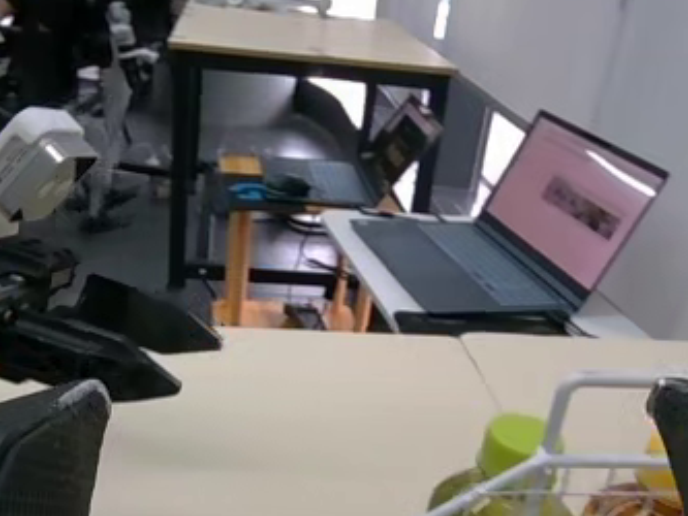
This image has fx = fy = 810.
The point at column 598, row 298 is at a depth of 121.8 cm.
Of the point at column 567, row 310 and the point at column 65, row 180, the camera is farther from the point at column 567, row 310.
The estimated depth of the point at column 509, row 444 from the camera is 29.8 cm.
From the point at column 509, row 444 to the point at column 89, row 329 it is 17.5 cm.
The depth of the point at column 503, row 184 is 134.1 cm.
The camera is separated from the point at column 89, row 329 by 33.0 cm.
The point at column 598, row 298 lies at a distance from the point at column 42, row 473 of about 121.3 cm.
